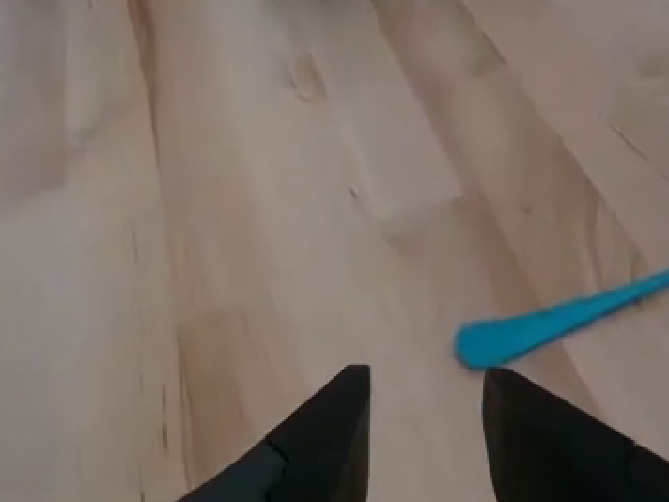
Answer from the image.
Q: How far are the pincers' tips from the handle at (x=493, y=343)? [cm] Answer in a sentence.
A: I'd put it at 11.9 centimetres.
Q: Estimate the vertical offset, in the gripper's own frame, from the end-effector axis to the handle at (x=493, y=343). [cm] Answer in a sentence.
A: Shift 3.8 centimetres down.
